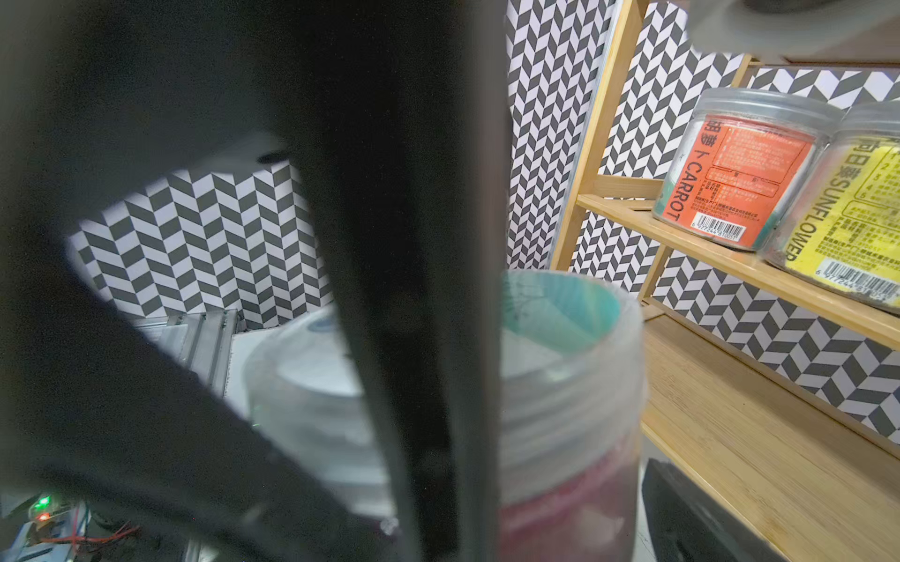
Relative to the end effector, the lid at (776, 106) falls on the right.
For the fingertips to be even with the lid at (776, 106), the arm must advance 14.7 centimeters.
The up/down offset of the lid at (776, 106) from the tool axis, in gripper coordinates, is 9.9 centimeters up.
